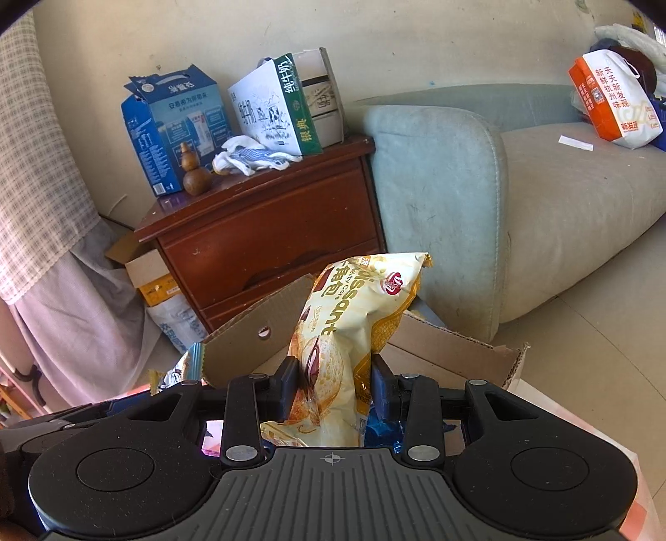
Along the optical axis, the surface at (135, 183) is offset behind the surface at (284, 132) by 24.6 centimetres.
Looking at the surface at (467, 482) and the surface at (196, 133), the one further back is the surface at (196, 133).
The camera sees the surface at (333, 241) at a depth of 65.7 centimetres.
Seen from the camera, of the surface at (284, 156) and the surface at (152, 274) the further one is the surface at (152, 274).
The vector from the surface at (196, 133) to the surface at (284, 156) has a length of 30.7 centimetres.
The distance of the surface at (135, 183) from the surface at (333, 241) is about 67.4 centimetres.
